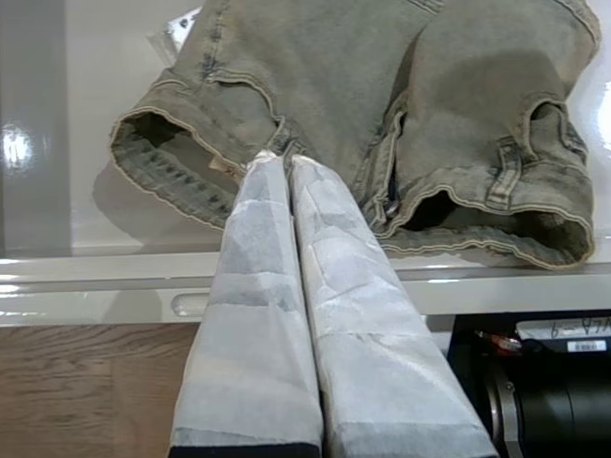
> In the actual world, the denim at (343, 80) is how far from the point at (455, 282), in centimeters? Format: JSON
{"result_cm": 20.5}
